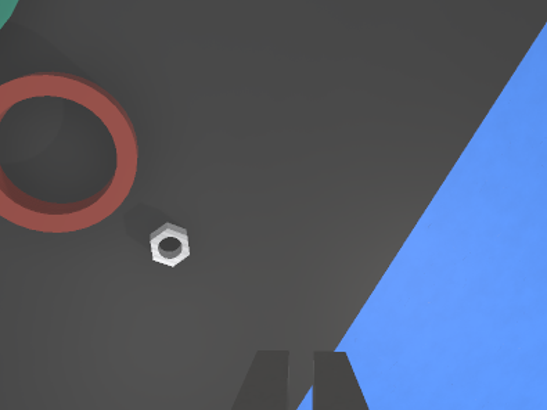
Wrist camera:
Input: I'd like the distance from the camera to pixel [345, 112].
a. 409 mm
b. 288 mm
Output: a
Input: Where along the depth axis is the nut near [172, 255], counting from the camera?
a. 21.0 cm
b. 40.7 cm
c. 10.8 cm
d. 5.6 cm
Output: b
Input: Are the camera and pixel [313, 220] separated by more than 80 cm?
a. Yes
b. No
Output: b
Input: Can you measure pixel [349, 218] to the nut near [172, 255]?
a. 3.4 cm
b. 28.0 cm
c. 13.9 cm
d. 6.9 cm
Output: c
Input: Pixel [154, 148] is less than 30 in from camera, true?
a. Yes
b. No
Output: a
